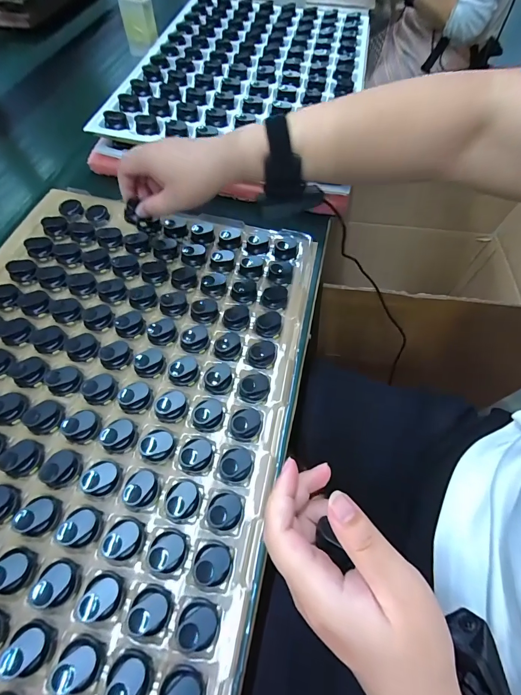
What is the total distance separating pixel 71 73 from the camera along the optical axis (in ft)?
2.427

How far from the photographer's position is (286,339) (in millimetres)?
372

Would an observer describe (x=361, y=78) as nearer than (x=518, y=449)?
No

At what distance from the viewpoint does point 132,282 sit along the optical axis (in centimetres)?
39.7

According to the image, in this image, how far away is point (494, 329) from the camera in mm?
572

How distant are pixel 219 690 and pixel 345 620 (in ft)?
0.461

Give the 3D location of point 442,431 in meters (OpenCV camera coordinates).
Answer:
(0.270, 0.124, 0.525)

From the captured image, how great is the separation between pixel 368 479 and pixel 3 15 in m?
1.207

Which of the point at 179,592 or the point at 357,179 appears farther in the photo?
the point at 357,179

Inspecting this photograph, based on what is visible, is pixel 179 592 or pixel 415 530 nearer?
pixel 179 592

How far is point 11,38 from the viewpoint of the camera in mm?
749

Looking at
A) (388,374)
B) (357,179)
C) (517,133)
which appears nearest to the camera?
(517,133)

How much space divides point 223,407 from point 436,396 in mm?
361

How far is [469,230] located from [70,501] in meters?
1.001

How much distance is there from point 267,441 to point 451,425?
0.339m

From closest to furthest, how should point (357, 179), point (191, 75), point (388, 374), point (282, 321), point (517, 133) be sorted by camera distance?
point (517, 133) → point (357, 179) → point (282, 321) → point (191, 75) → point (388, 374)

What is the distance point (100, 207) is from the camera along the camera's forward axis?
0.440m

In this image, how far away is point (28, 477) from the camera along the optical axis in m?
0.293

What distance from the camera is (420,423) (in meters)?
0.538

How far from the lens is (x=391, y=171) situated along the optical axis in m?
0.303

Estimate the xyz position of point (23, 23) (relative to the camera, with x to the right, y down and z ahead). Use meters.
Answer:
(-0.531, -0.726, 0.709)

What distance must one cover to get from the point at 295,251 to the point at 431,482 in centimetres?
39.4

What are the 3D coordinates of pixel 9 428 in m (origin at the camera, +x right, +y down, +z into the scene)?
(-0.229, 0.073, 0.308)
